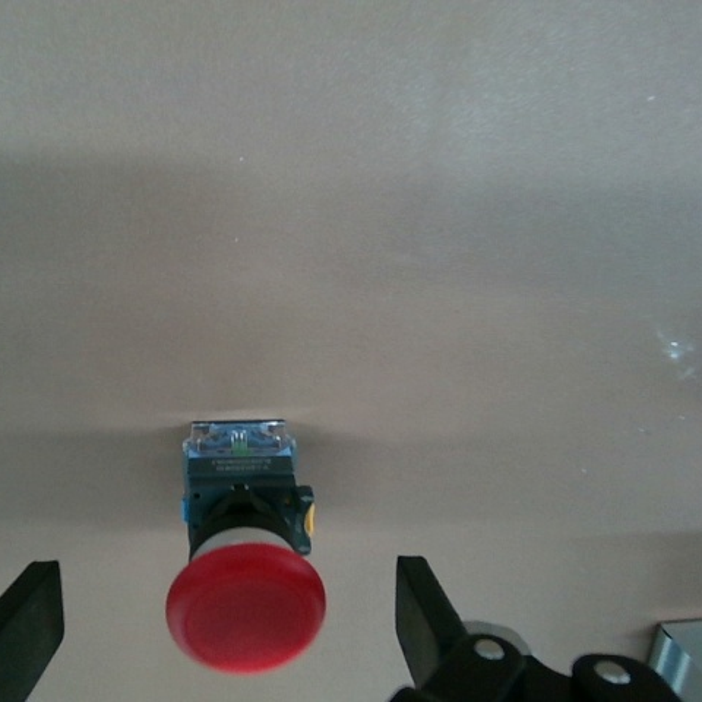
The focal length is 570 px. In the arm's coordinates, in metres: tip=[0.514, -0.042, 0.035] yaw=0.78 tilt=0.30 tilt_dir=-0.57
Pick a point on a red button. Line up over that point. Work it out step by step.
Red button: pixel (244, 614)
Going straight down, the gripper lands at: (232, 571)
Gap right in the image ≈ 0.003 m
Gap up in the image ≈ 0.016 m, ignoring height (the point only appears below the landing spot because of the viewpoint)
Image right, in the arm's axes = (cos(yaw), sin(yaw)) = (cos(0.78), sin(0.78)) = (0.711, 0.703)
Image up, in the arm's axes = (-sin(yaw), cos(yaw)) = (-0.703, 0.711)
Move = gap right × image right + gap up × image up = 0.003 × (0.711, 0.703) + 0.016 × (-0.703, 0.711) = (-0.009, 0.013) m
Goal = tip + move = (0.514, -0.042) + (-0.009, 0.013) = (0.505, -0.029) m
Distance to move = √((-0.009)² + 0.013²) = 0.016 m
Lined up before moving (within 0.02 m)? 0.016 < 0.02, so yes
